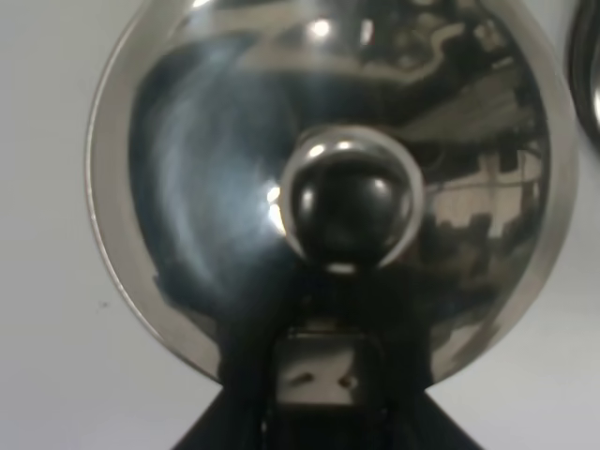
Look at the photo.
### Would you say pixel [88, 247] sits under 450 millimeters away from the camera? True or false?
True

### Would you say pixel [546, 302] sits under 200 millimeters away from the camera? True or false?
False

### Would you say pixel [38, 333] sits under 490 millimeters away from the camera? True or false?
True

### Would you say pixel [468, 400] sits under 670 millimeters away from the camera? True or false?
True

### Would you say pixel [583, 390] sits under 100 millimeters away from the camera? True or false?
False

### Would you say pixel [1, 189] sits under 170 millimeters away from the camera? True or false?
False

